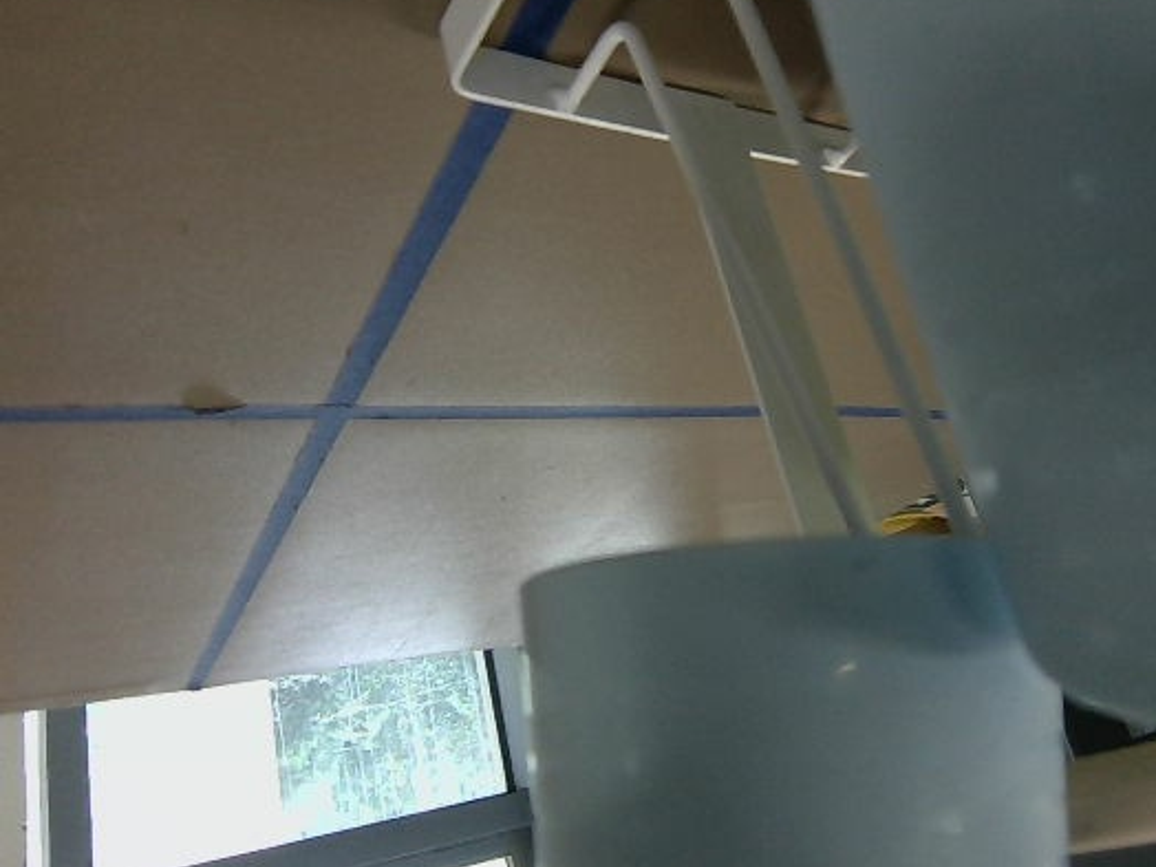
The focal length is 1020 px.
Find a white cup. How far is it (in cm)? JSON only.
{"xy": [801, 735], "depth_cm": 9.1}
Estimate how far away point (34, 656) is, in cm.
50.1
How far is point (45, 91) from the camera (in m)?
0.19
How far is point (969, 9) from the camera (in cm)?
7.8
